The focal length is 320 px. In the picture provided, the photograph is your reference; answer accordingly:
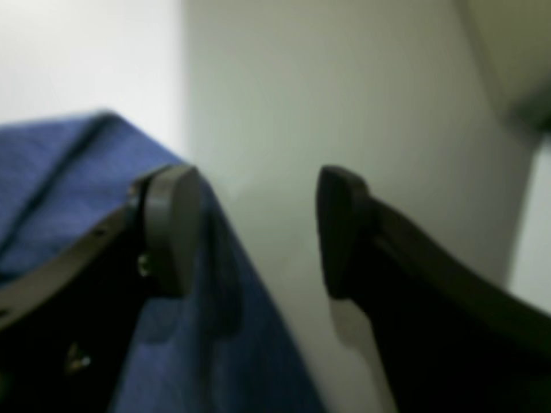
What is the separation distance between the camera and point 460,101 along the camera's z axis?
0.208m

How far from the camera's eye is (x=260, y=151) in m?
0.172

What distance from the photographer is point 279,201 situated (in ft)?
0.537

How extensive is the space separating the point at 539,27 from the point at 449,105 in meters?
0.054

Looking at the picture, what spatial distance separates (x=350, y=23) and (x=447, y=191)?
0.130 metres

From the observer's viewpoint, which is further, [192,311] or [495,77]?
[495,77]

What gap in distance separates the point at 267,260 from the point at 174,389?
6.8 centimetres

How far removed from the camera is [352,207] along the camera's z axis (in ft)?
0.283

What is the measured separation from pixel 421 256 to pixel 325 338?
89 mm

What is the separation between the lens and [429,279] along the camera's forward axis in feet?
0.208

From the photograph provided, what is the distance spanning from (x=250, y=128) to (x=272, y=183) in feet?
0.116

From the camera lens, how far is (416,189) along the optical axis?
0.180 metres

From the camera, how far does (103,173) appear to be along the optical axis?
149 mm

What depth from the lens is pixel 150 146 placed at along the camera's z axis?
0.158 m

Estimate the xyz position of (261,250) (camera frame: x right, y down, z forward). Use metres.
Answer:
(-0.007, 0.022, 0.153)

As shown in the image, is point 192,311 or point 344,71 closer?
point 192,311

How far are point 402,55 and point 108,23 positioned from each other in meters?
0.188

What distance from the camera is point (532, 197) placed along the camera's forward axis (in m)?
0.191

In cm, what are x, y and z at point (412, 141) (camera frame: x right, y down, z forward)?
(8.0, -3.8, 19.1)

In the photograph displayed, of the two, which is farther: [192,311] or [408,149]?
[408,149]

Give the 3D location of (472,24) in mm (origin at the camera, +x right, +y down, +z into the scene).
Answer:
(123, -114, 204)
